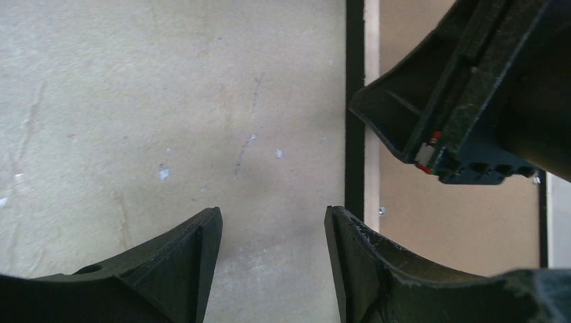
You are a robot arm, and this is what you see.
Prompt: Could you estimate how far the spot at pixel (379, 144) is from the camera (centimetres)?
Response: 22.3 centimetres

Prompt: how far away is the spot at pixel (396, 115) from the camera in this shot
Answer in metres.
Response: 0.163 metres

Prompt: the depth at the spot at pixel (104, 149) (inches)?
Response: 5.5 inches

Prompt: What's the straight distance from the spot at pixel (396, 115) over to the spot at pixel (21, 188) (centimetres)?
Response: 18.4 centimetres

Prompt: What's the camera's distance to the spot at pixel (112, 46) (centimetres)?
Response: 14.2 centimetres

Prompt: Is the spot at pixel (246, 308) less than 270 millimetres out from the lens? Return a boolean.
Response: true

